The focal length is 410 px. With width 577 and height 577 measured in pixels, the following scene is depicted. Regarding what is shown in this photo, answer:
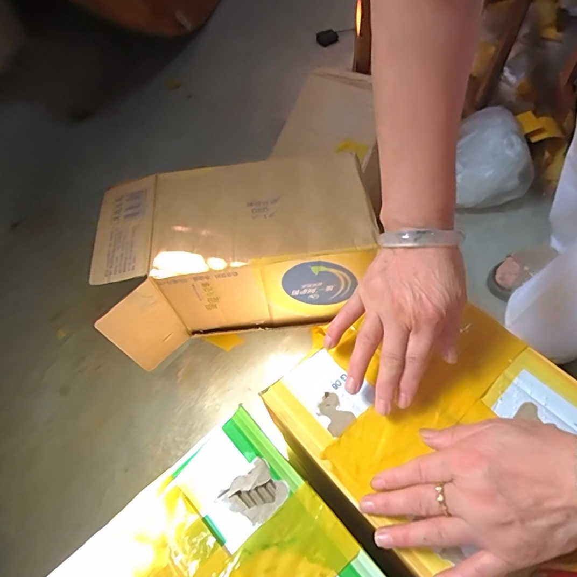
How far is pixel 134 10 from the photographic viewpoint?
1.112 metres

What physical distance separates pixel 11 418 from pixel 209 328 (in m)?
0.383

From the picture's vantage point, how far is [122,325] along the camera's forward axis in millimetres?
594

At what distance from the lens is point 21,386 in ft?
2.450

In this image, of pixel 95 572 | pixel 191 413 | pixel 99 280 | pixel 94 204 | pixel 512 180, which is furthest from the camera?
pixel 94 204

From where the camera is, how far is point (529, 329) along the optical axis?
567 millimetres

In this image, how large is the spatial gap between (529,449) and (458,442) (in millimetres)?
45

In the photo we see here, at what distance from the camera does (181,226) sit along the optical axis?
61.4 cm

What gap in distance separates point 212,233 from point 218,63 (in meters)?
0.890

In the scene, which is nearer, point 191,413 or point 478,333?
point 478,333

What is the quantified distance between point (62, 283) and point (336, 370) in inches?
31.01

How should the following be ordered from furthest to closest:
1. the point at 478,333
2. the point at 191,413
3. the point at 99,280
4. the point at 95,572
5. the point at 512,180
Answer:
the point at 512,180, the point at 191,413, the point at 99,280, the point at 478,333, the point at 95,572

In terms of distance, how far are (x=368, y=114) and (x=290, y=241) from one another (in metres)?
0.329

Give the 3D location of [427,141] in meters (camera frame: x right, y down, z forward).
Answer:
(0.107, -0.112, 0.313)

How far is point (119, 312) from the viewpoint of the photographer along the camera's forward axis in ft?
1.867

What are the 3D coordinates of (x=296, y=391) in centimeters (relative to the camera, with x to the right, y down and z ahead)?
(0.7, 9.2, 36.4)

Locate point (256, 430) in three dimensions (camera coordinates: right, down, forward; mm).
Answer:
(-27, 121, 348)

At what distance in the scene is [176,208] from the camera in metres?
0.631

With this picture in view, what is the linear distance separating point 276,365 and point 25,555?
18.44 inches

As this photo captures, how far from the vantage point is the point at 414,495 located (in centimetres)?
29.1

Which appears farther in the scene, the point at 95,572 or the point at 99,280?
the point at 99,280

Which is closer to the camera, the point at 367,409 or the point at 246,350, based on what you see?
the point at 367,409

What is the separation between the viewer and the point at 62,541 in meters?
0.620
